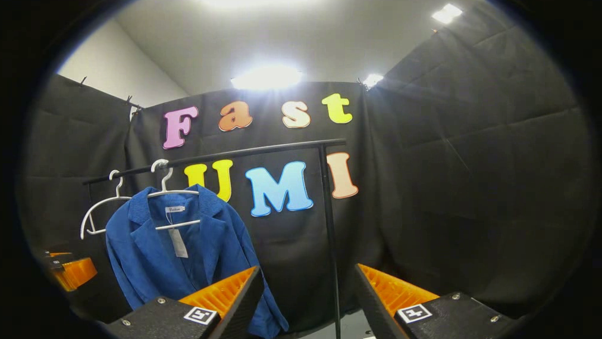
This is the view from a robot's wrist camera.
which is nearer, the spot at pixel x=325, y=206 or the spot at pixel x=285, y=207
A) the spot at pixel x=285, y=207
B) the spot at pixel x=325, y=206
B
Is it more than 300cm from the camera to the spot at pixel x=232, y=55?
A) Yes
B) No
B
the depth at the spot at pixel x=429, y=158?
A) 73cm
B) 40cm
A
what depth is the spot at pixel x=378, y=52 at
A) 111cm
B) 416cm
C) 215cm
C
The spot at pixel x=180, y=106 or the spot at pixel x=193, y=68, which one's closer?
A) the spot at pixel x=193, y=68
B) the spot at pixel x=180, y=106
B
